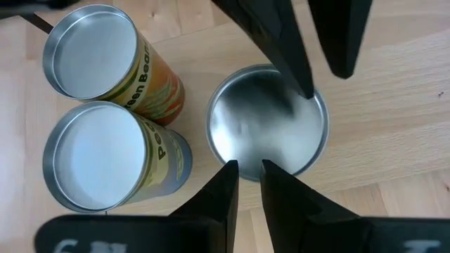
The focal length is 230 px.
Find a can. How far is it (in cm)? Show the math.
Location: (103, 64)
Opposite edges: (106, 100), (130, 20)
Apparent size = √((130 - 106)² + (100 - 20)²) = 84 px
Actual size ≈ 5.5 cm
Depth = focal length · actual size / apparent size = 230 · 5.5 / 84 = 15.1 cm
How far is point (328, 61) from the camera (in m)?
0.117
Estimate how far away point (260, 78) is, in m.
0.136
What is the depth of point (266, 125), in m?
0.134
